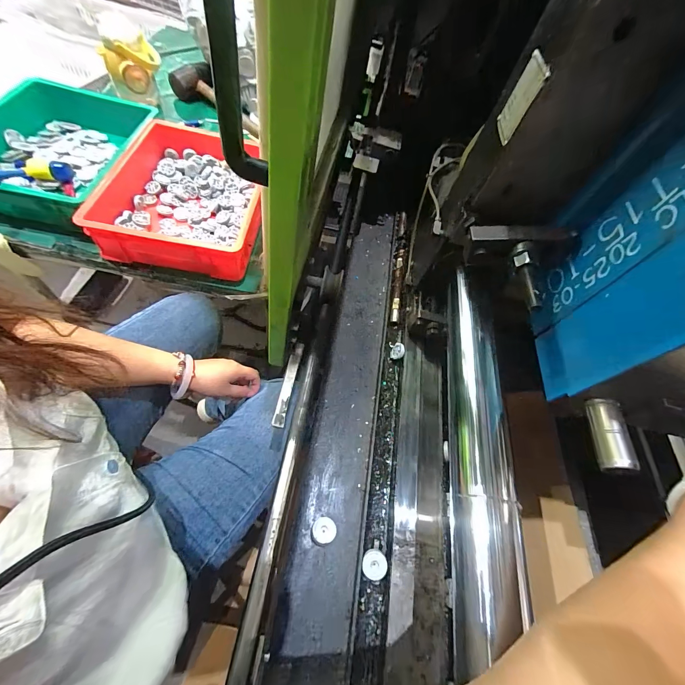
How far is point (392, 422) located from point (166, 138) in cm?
77.6

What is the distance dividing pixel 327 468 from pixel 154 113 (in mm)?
849

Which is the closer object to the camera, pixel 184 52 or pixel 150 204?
pixel 150 204

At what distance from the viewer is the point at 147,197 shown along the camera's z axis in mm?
664

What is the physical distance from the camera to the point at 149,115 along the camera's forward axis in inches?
27.97

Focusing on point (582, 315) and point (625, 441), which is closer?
point (625, 441)

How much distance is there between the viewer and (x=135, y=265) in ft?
1.94

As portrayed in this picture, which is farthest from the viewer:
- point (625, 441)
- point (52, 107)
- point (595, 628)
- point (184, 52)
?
point (184, 52)

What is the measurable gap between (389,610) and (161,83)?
55.58 inches

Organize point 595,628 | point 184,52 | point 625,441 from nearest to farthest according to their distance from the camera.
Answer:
point 595,628 → point 625,441 → point 184,52

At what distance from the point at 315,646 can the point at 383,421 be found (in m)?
0.27

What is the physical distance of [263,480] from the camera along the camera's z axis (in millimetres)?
473

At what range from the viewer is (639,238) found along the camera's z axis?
0.994 ft

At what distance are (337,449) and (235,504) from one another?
16.5 cm

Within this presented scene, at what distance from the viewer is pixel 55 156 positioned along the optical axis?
676 mm

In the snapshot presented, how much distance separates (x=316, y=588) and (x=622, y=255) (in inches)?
19.45

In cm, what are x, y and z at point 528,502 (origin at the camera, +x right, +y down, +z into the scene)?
(40.5, 34.8, 68.7)

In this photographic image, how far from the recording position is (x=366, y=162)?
60.4 centimetres

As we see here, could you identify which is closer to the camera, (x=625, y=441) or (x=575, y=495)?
(x=625, y=441)

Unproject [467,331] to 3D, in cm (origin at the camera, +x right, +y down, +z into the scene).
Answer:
(19.9, -1.8, 50.2)

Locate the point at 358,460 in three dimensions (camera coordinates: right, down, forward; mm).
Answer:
(24, 170, 455)

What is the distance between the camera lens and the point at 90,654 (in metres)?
0.18

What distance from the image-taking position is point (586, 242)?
360mm
